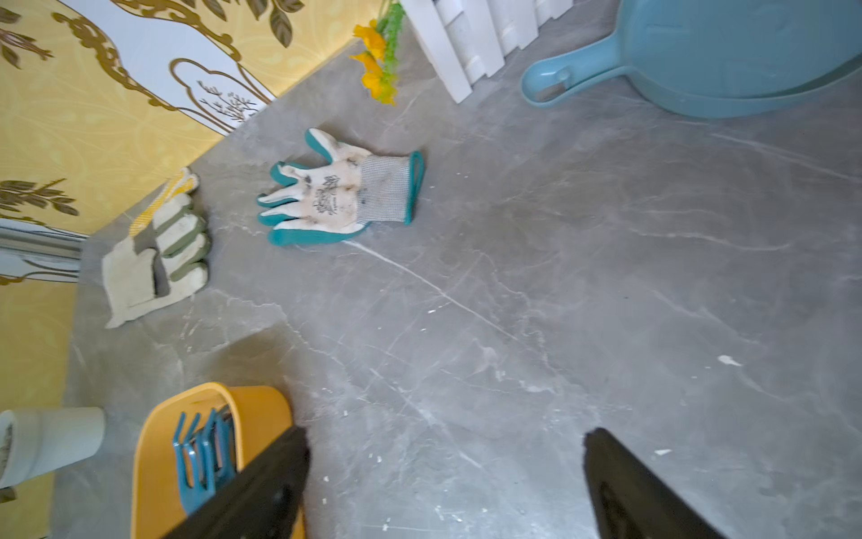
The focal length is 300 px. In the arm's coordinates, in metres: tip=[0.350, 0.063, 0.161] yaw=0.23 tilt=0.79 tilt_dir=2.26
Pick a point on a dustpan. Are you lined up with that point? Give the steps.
Dustpan: at (723, 59)
Spot straight below the gripper: (524, 387)
Error right in the picture ≈ 0.146 m
Error up in the picture ≈ 0.206 m
Picture right, in the arm's axes = (cos(yaw), sin(yaw)) = (cos(0.23), sin(0.23)) = (0.974, 0.228)
Picture up, in the arm's axes = (-sin(yaw), cos(yaw)) = (-0.228, 0.974)
Move = error right × picture right + error up × picture up = 0.146 × (0.974, 0.228) + 0.206 × (-0.228, 0.974) = (0.095, 0.234) m
New position = tip + move = (0.350, 0.063) + (0.095, 0.234) = (0.445, 0.297) m
Length of the move = √(0.095² + 0.234²) = 0.253 m
Lined up (within 0.02 m)? 0.253 ≥ 0.02, so no
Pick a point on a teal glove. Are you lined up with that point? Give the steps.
Teal glove: at (330, 199)
Spot straight below the gripper: (524, 387)
Error right in the picture ≈ -0.194 m
Error up in the picture ≈ 0.175 m
Picture right, in the arm's axes = (cos(yaw), sin(yaw)) = (cos(0.23), sin(0.23)) = (0.974, 0.228)
Picture up, in the arm's axes = (-sin(yaw), cos(yaw)) = (-0.228, 0.974)
Move = error right × picture right + error up × picture up = -0.194 × (0.974, 0.228) + 0.175 × (-0.228, 0.974) = (-0.229, 0.126) m
New position = tip + move = (0.350, 0.063) + (-0.229, 0.126) = (0.121, 0.189) m
Length of the move = √((-0.229)² + 0.126²) = 0.261 m
Lined up (within 0.02 m)? 0.261 ≥ 0.02, so no
